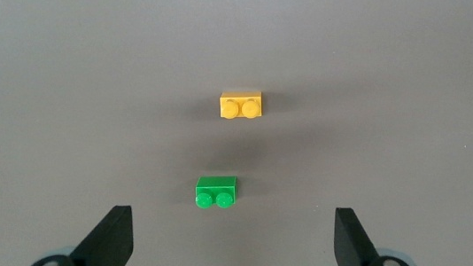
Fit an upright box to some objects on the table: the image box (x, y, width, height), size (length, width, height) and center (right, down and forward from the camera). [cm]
- yellow toy brick: [220, 91, 42, 28]; [6.2, 3.3, 4.9]; [0.7, -4.6, 52.7] cm
- green toy brick: [196, 176, 41, 32]; [6.1, 3.0, 4.9]; [-3.1, 9.1, 57.6] cm

